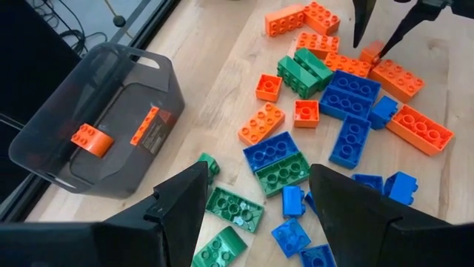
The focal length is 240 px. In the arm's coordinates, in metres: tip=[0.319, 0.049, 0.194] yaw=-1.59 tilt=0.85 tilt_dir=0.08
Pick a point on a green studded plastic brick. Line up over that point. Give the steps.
Green studded plastic brick: at (241, 211)
Where the gripper would land: (266, 233)
Error right in the picture ≈ -0.028 m
Error up in the picture ≈ 0.023 m
Picture right, in the arm's axes = (cos(yaw), sin(yaw)) = (cos(-1.59), sin(-1.59)) = (-0.019, -1.000)
Picture up, in the arm's axes = (-sin(yaw), cos(yaw)) = (1.000, -0.019)
Move = error right × picture right + error up × picture up = -0.028 × (-0.019, -1.000) + 0.023 × (1.000, -0.019) = (0.024, 0.028) m
New position = tip + move = (0.319, 0.049) + (0.024, 0.028) = (0.343, 0.077) m
Distance to move = √(0.024² + 0.028²) = 0.037 m
Already lined up (within 0.02 m)? 0.037 ≥ 0.02, so no
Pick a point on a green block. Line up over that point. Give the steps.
Green block: at (286, 173)
Where the gripper would land: (266, 233)
Error right in the picture ≈ 0.030 m
Error up in the picture ≈ 0.070 m
Picture right, in the arm's axes = (cos(yaw), sin(yaw)) = (cos(-1.59), sin(-1.59)) = (-0.019, -1.000)
Picture up, in the arm's axes = (-sin(yaw), cos(yaw)) = (1.000, -0.019)
Move = error right × picture right + error up × picture up = 0.030 × (-0.019, -1.000) + 0.070 × (1.000, -0.019) = (0.069, -0.031) m
New position = tip + move = (0.319, 0.049) + (0.069, -0.031) = (0.388, 0.018) m
Distance to move = √(0.069² + (-0.031)²) = 0.076 m
Already lined up (within 0.02 m)? 0.076 ≥ 0.02, so no
